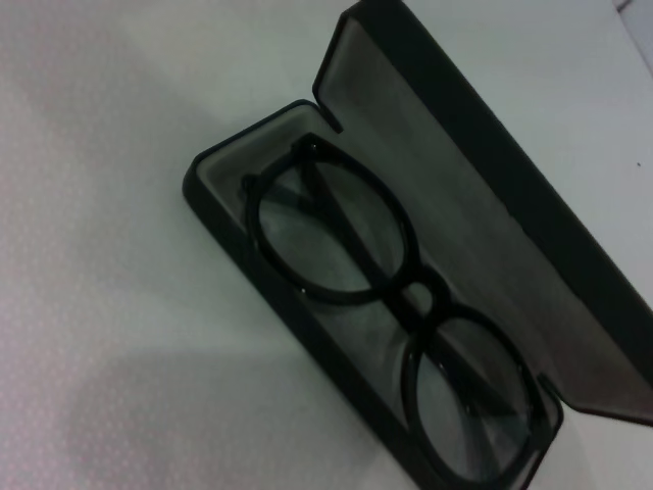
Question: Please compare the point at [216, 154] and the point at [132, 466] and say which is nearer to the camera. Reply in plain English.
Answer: The point at [132, 466] is closer.

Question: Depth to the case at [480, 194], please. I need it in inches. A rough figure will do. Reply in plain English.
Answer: About 7 in.

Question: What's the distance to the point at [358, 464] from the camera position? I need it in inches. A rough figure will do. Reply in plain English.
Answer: I'd say 8 in.

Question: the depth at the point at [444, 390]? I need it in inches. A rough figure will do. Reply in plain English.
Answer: About 9 in from the camera.

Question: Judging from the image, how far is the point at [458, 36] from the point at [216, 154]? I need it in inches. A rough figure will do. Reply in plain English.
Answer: ~7 in

